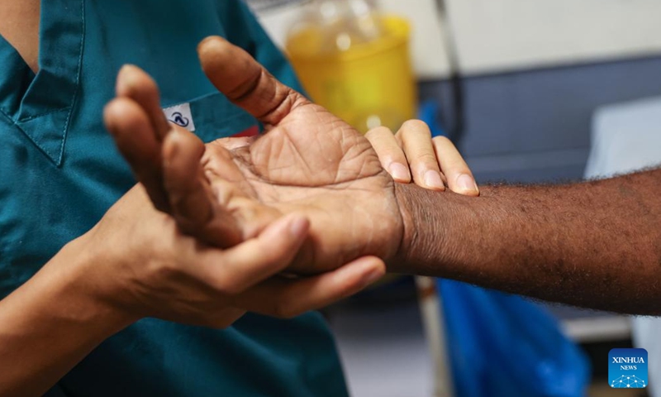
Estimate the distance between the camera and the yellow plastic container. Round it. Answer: 120 cm
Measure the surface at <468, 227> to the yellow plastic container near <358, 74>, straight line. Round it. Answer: 58 cm
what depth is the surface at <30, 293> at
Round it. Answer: 57 cm
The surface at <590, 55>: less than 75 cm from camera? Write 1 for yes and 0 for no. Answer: 0
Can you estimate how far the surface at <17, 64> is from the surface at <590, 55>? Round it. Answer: 85 cm
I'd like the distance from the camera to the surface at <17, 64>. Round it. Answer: 64 cm
